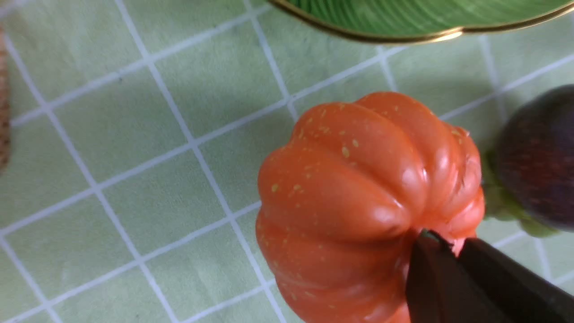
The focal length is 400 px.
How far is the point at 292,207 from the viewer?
0.347ft

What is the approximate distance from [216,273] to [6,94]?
0.117m

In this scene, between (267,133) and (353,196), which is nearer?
(353,196)

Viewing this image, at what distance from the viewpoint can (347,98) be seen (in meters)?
0.187

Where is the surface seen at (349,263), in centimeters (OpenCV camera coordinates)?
(1.5, 2.4, 10.3)

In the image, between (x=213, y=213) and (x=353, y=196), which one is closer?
(x=353, y=196)

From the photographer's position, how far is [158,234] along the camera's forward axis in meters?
0.186

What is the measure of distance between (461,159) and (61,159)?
0.510 feet

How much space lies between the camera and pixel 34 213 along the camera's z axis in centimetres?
17.3

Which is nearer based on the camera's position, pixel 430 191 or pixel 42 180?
pixel 430 191

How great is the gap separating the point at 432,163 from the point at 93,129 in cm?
13.7

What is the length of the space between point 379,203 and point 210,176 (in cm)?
10.3

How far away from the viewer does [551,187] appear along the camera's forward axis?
151 millimetres

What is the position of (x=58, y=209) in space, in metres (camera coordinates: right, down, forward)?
(-0.099, 0.018, 0.175)

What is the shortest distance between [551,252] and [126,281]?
0.217m

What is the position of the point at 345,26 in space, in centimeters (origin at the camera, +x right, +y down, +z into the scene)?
(2.3, -5.7, 16.6)

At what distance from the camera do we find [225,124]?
0.596ft

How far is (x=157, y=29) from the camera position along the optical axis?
169 mm

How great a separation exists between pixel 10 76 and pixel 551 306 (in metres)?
0.195

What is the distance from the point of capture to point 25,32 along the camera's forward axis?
15.9 centimetres

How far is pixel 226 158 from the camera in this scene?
185 mm
